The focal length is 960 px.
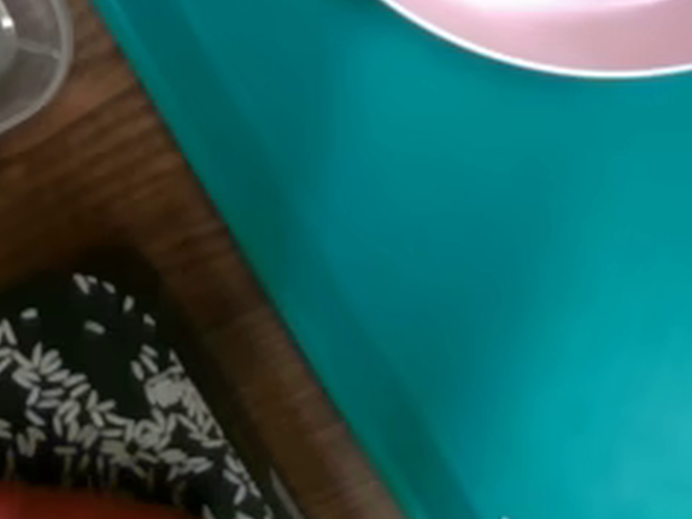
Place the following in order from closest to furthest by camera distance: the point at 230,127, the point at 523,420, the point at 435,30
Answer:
the point at 435,30
the point at 230,127
the point at 523,420

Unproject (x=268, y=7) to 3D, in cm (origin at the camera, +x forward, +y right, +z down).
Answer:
(23.7, -1.9, -6.3)

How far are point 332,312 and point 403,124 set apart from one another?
5.3 centimetres

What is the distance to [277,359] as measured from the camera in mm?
270

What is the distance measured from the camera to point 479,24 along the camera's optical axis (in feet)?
0.74

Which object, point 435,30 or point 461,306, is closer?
point 435,30

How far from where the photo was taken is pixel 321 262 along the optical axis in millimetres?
256

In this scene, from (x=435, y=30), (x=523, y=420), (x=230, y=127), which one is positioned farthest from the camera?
(x=523, y=420)

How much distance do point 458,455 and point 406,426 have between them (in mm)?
20

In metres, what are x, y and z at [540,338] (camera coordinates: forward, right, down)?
(0.264, 0.054, 0.022)

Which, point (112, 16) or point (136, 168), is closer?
point (112, 16)

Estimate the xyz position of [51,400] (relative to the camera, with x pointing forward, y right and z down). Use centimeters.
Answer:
(26.7, -8.1, 3.9)

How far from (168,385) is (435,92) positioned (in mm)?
108

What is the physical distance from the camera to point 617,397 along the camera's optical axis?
269mm

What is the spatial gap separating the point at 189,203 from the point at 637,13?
125mm

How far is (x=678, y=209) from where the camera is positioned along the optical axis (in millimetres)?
253

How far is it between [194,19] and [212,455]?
0.12 m

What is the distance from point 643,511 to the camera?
28.0 centimetres

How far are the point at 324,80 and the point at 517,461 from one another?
12.2cm

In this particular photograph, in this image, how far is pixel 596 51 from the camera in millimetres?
227

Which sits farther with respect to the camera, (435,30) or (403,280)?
(403,280)

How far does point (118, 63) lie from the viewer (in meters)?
0.24

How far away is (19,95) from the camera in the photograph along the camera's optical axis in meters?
0.23
